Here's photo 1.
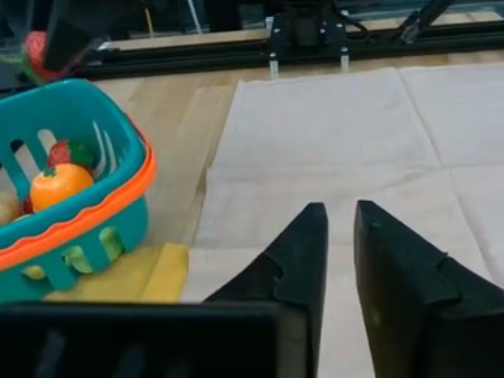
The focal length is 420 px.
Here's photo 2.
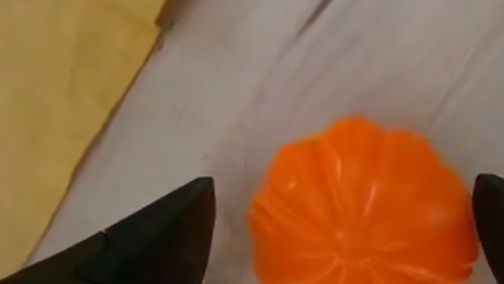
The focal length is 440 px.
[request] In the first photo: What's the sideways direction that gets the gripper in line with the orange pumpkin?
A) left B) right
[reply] A) left
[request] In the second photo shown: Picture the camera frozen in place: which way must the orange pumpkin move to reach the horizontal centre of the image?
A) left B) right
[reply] A) left
